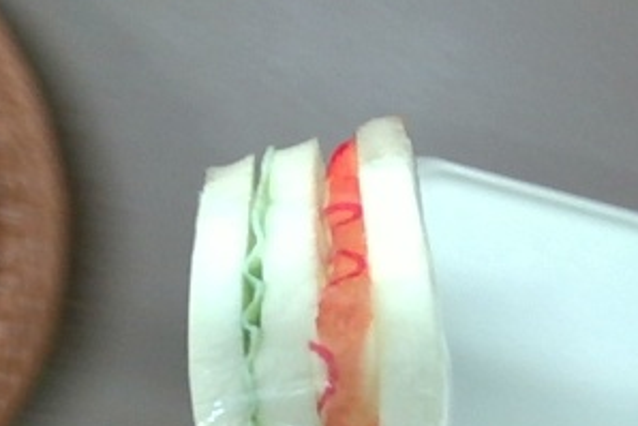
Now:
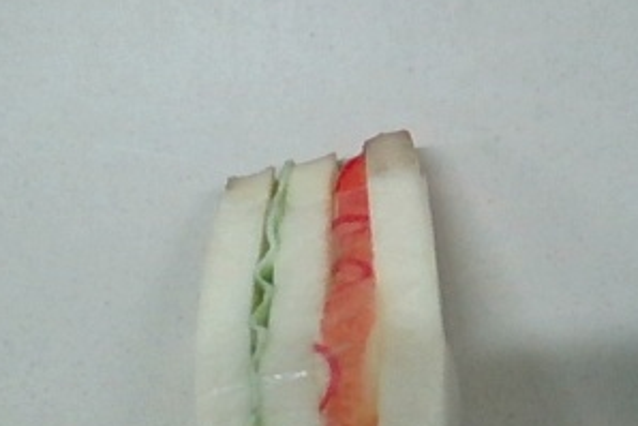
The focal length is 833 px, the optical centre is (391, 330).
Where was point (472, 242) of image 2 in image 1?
out of view
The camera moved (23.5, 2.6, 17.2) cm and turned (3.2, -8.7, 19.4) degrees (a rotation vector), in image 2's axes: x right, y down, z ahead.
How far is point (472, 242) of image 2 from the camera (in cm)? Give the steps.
Match in image 1: out of view, so can't triangulate
Depth ≈ 20.2 cm
